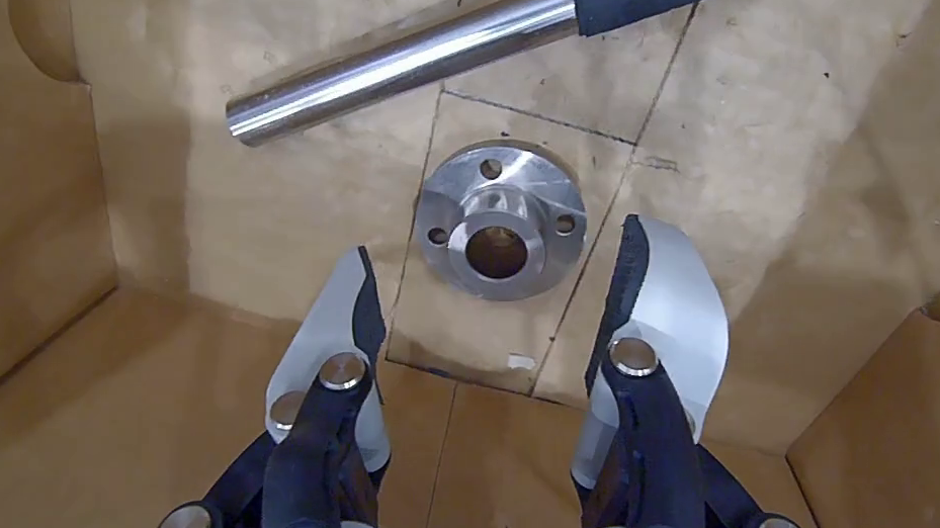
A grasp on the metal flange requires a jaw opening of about 5.4 cm.
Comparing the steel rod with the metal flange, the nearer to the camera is the steel rod.
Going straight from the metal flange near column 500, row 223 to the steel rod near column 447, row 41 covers 5.4 cm.
